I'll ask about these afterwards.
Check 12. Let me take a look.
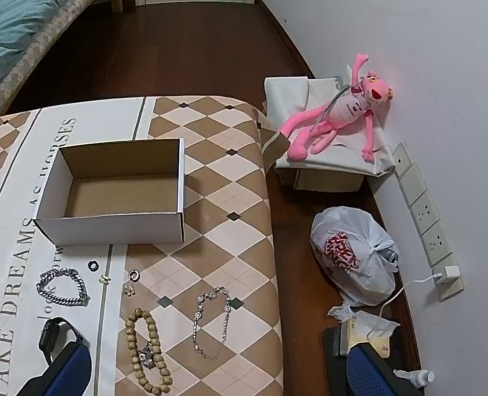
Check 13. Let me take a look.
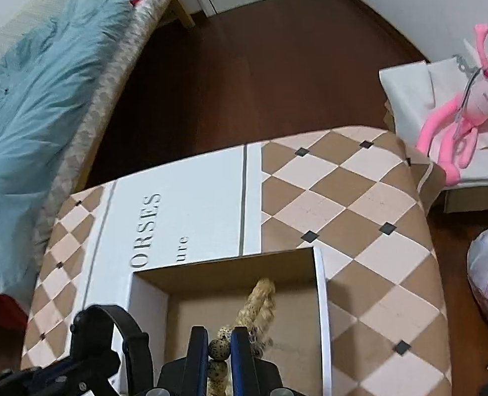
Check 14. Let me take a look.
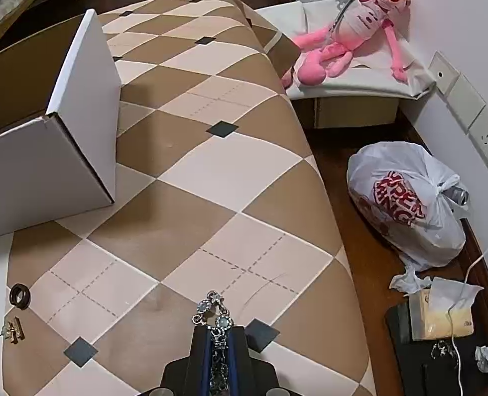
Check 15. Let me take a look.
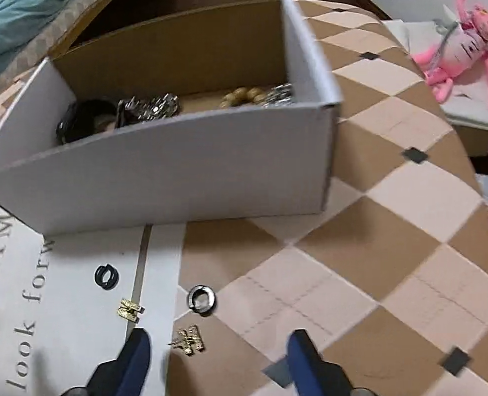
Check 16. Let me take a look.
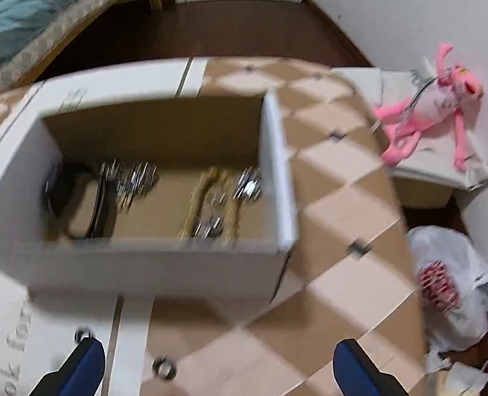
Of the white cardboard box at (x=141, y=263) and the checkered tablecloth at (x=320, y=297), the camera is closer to the white cardboard box.
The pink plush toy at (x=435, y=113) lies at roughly 648mm from the camera.
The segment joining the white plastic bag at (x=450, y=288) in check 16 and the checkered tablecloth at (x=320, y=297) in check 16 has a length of 443mm.
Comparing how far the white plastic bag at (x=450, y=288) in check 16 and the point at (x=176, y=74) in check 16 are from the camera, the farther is the white plastic bag at (x=450, y=288) in check 16.
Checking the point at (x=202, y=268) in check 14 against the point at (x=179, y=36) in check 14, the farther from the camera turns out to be the point at (x=179, y=36) in check 14.
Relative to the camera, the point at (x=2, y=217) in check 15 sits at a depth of 194mm.
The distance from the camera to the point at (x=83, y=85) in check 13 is 709mm.
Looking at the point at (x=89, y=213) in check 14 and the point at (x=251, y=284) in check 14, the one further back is the point at (x=89, y=213) in check 14.
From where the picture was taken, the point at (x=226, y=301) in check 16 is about 180mm away.
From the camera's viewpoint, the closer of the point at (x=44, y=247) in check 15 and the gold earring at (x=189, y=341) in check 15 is the gold earring at (x=189, y=341) in check 15.
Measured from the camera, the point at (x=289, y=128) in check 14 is 184mm away.
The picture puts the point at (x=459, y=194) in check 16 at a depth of 698mm.
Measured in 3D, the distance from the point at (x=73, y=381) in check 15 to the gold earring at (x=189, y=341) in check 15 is 69mm.
